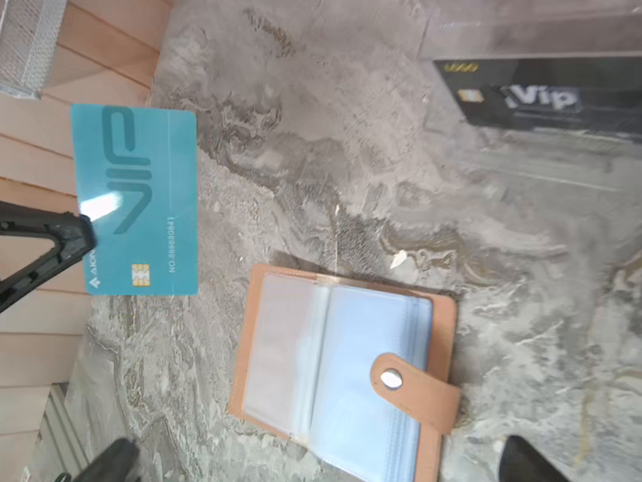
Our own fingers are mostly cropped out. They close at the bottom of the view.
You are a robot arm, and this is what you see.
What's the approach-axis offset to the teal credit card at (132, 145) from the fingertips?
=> ~11.6 cm
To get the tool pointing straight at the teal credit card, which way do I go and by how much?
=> 8.6 cm left; 3.8 cm up
